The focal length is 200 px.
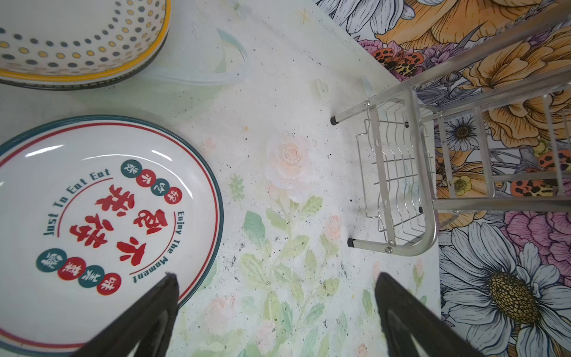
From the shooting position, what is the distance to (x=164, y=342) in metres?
0.08

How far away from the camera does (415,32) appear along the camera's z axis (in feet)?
1.52

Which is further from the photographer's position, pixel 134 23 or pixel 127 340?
pixel 134 23

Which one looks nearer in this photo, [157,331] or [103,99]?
[157,331]

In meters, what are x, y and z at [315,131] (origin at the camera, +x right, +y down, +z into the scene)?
(0.069, -0.070, 0.378)

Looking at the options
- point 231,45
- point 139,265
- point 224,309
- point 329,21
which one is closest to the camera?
point 139,265

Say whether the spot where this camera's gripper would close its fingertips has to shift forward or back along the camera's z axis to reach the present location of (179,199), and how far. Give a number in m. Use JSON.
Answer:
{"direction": "forward", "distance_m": 0.138}

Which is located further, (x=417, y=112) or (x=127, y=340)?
(x=417, y=112)

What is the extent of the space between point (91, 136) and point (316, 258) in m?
0.33

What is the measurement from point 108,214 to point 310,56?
1.295 feet

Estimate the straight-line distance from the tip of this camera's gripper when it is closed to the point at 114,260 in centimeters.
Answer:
19.1

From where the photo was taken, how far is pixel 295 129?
0.35 metres

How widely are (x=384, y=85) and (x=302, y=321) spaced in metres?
0.55

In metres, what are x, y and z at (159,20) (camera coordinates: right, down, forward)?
(-0.122, -0.146, 0.206)

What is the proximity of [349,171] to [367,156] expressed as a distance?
7.6 centimetres

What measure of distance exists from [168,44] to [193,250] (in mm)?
242

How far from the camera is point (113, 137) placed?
20.0 centimetres

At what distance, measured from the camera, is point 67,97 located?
7.80 inches

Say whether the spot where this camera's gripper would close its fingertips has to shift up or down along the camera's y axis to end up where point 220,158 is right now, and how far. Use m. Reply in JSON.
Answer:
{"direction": "up", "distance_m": 0.068}

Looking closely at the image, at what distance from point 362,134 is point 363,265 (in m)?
0.26

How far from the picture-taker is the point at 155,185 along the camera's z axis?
0.22m

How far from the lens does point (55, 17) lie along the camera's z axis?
0.588 feet

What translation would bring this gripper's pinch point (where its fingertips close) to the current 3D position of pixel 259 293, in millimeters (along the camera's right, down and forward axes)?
(-26, 109, 188)

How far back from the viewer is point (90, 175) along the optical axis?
195 mm

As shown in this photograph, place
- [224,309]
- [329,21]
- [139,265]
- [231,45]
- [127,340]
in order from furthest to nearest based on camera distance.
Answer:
1. [329,21]
2. [231,45]
3. [224,309]
4. [139,265]
5. [127,340]

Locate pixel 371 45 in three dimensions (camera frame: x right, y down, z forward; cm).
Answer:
(23.9, -30.2, 51.2)

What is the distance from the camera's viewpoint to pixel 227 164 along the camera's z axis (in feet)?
0.91
